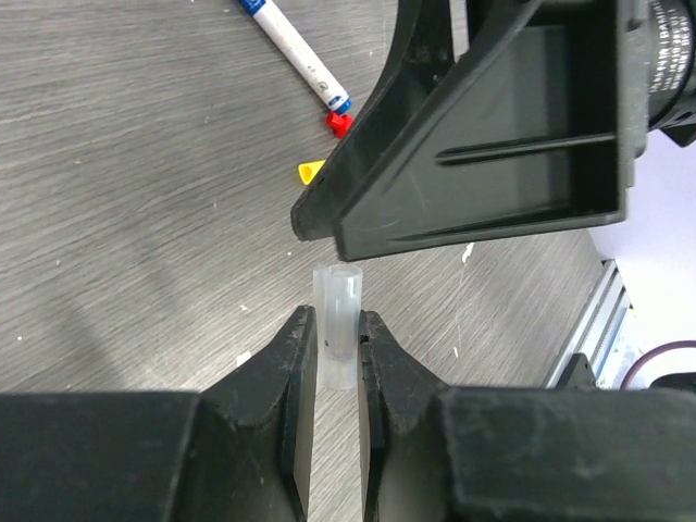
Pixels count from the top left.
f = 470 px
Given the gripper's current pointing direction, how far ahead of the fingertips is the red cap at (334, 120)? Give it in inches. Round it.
7 inches

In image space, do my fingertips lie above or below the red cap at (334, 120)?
below

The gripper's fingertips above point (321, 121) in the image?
no

